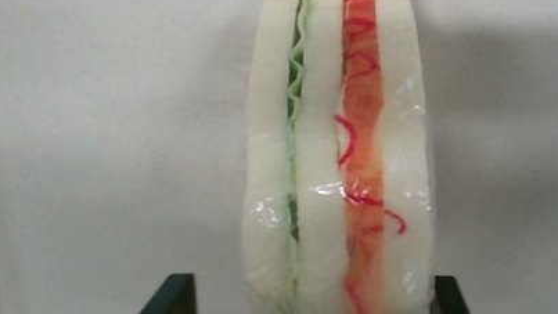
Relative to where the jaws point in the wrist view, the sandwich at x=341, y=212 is 0.037 m up.
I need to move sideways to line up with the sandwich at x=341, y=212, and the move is 0.009 m right.
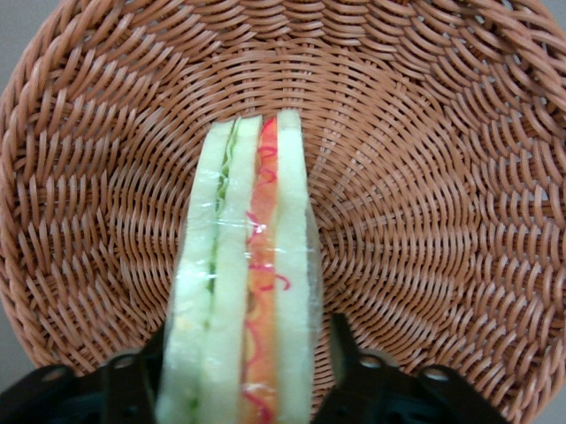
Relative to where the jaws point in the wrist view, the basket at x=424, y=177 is 0.069 m up.
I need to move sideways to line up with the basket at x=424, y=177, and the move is 0.089 m right.
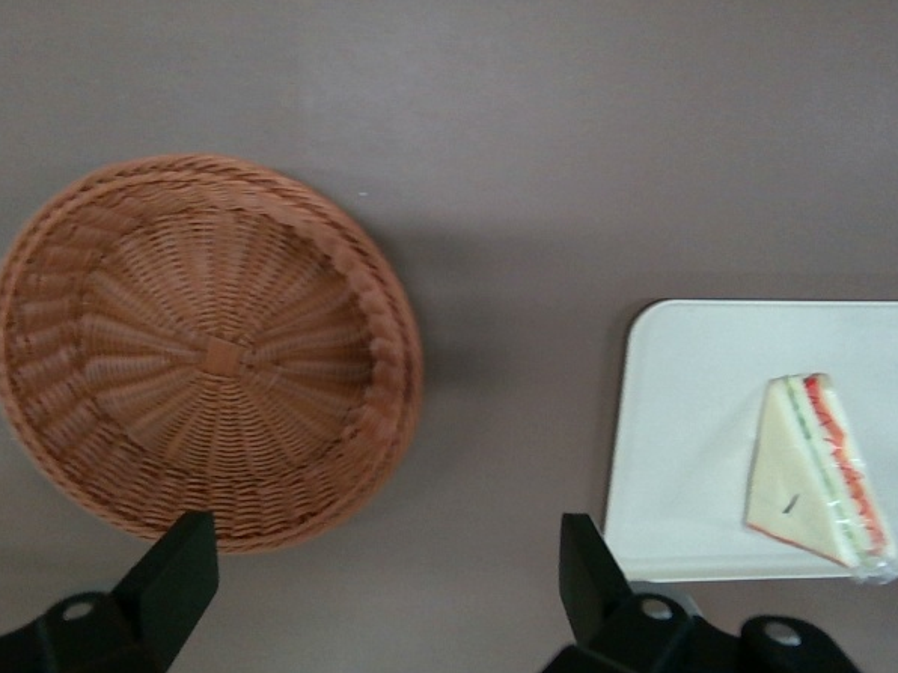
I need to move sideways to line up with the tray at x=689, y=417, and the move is 0.228 m right.
